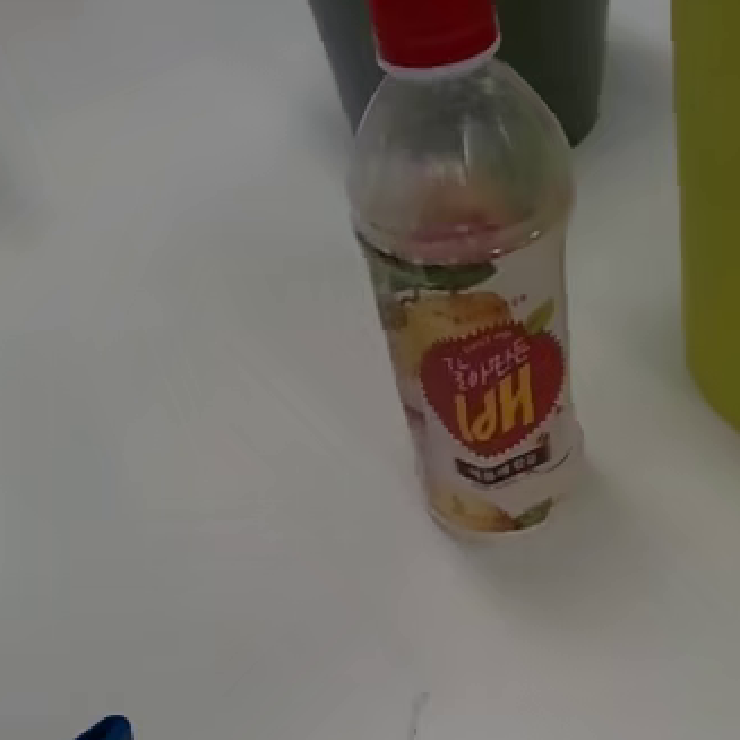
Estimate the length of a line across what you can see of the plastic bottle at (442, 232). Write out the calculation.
Real span ≈ 6.2 cm
Edges: (355, 236), (567, 228)
Span in the image = √((567 − 355)² + (236 − 228)²) = 212 px
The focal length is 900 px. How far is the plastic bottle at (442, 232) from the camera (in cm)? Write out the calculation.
Depth = focal length × real span ÷ span in the image = 900 × 6.2 ÷ 212 = 26.3 cm
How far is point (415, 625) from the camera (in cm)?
33.9
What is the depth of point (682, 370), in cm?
42.2
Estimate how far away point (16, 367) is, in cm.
45.3
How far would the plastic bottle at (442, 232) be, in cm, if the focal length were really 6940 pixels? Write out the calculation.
Depth = focal length × real span ÷ span in the image = 6940 × 6.2 ÷ 212 = 203.0 cm
